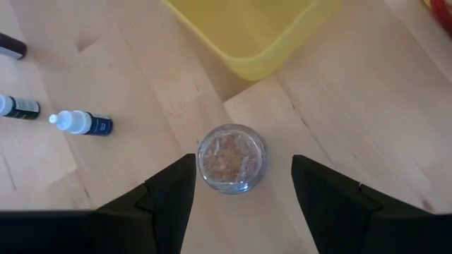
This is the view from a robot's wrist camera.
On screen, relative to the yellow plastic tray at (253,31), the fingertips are lower.
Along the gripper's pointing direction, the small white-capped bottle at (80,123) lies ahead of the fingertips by 63 mm.
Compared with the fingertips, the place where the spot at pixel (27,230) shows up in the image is lower.
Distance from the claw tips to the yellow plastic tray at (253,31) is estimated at 121 mm.
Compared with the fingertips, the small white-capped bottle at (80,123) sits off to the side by 118 mm left.
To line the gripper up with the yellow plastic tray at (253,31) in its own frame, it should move 12 mm right and 62 mm up.
